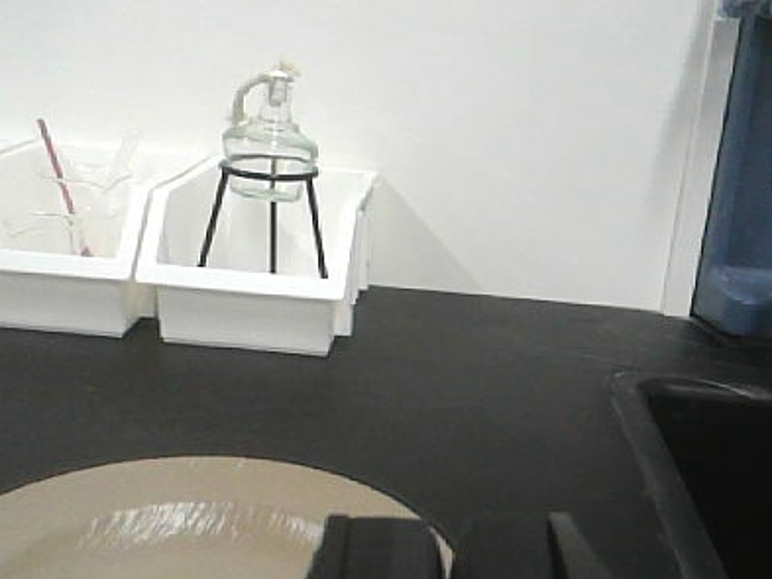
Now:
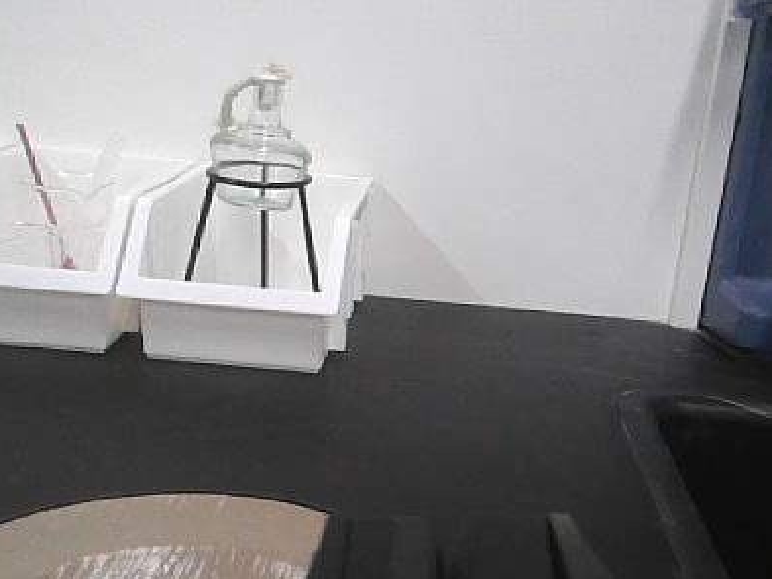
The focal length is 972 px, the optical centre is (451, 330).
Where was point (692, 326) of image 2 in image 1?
[684, 315]
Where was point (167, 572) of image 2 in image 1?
[191, 525]
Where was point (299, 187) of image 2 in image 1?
[307, 179]
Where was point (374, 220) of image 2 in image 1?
[378, 212]
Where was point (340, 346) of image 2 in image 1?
[347, 331]
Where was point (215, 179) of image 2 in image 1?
[227, 172]
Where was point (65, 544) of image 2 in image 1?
[96, 501]
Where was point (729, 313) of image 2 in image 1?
[719, 301]
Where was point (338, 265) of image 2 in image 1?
[345, 254]
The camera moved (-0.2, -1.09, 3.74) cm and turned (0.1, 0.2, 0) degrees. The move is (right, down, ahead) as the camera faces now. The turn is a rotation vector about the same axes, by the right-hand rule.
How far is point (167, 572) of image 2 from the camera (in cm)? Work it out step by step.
Same point in image 1: (191, 525)
Lens distortion: small
Without the rotation = (191, 525) rotated by (-0.1, -0.2, 0) degrees = (187, 527)
Shift in y = 527 - 572 = -45 px
Pixels from centre = 527 - 330 = 197 px
Depth = (focal length × move down - pixels from centre × move ahead) / shift = (972 × (-1.09) - 197 × 3.74) / (-45) = (-1059.48 - 736.78) / (-45) = -1796.26 / (-45) = 39.9 cm
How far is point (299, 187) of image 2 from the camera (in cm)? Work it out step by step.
Same point in image 1: (307, 179)
Lens distortion: small
Without the rotation = (307, 179) rotated by (-0.1, -0.2, 0) degrees = (304, 181)
Shift in y = 181 - 187 = -6 px, too small to triangulate
Depth ≈ 74.9 cm
